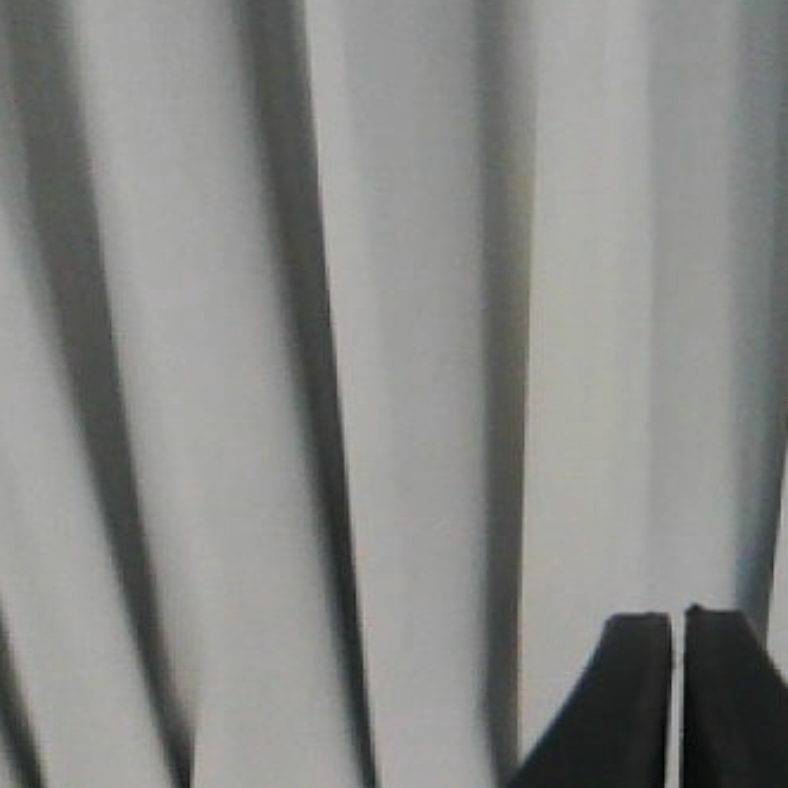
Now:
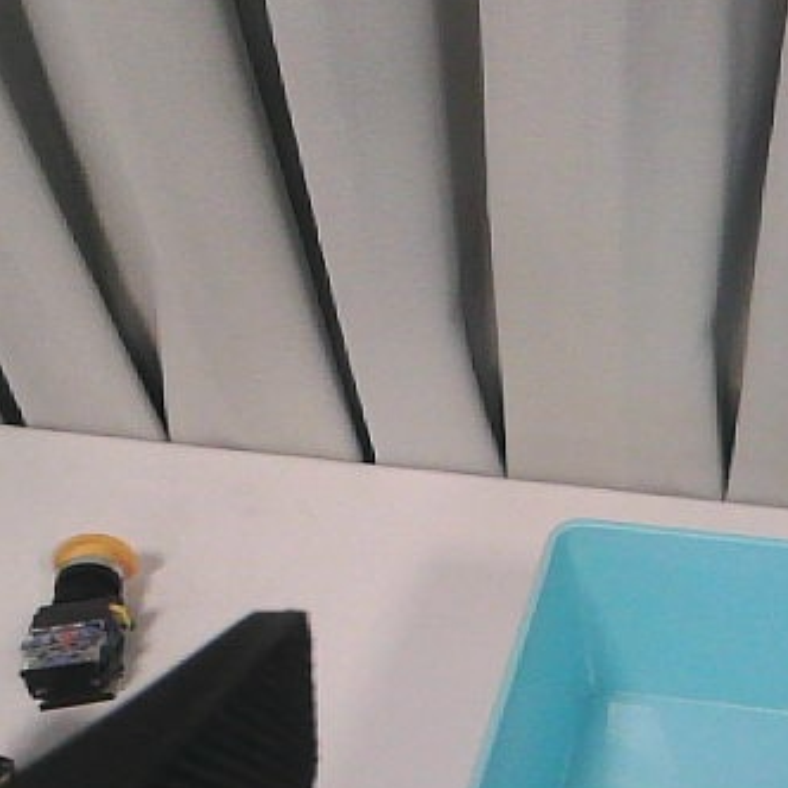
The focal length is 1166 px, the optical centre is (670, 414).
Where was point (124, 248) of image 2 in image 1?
[180, 635]
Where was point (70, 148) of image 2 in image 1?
[149, 544]
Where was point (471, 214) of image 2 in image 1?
[505, 610]
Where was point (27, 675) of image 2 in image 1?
out of view
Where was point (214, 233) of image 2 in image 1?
[269, 623]
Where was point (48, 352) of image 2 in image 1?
[88, 735]
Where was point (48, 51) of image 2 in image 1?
[149, 461]
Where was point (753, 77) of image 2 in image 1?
[765, 496]
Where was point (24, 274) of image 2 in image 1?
[84, 658]
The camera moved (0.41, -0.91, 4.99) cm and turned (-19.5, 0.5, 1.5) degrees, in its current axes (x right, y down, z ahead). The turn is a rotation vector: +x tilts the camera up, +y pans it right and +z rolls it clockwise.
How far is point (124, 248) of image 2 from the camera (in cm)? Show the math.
Same point in image 1: (180, 635)
Lens distortion: small
Corrected for the turn = (180, 635) rotated by (19.5, -0.5, -1.5) degrees = (172, 247)
Parallax in x = 172 - 124 = 48 px
Pixels from centre = 172 - 670 = -498 px
Depth = (focal length × move right - pixels from centre × move ahead) / parallax = (1166 × 0.41 - (-498) × 4.99) / 48 = (478.06 - (-2485.02)) / 48 = 2963.08 / 48 = 61.7 cm
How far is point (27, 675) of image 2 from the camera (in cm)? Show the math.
Same point in image 1: out of view, so can't triangulate
Depth ≈ 53.1 cm
